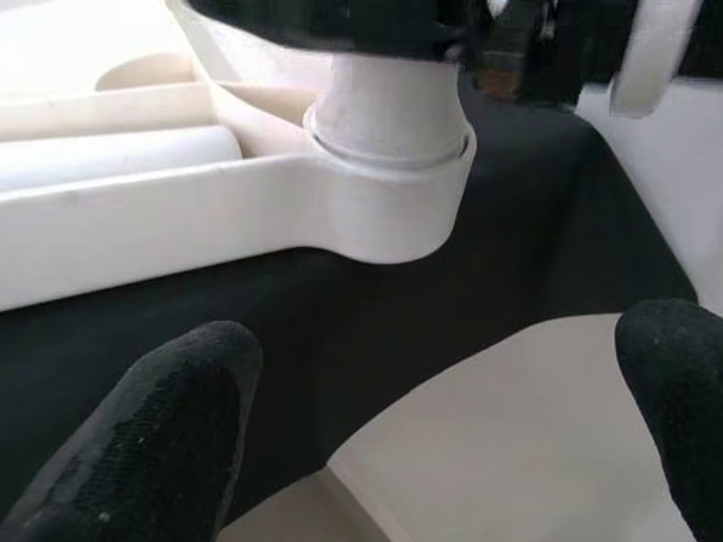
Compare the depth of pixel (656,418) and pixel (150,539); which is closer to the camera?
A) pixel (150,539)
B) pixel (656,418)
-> A
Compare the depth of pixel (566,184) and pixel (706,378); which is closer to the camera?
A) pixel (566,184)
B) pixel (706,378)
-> B
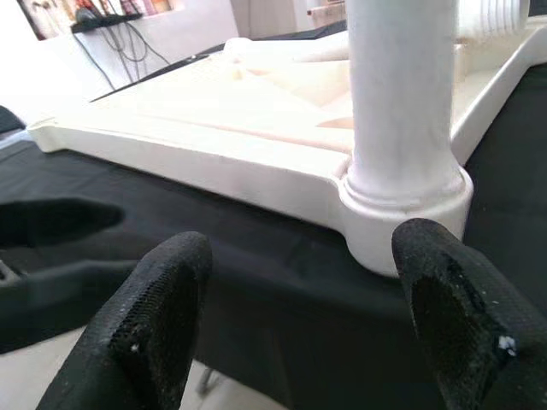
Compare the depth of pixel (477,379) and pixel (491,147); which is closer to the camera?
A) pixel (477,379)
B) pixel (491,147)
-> A
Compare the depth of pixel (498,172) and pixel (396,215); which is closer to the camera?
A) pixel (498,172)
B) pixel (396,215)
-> B
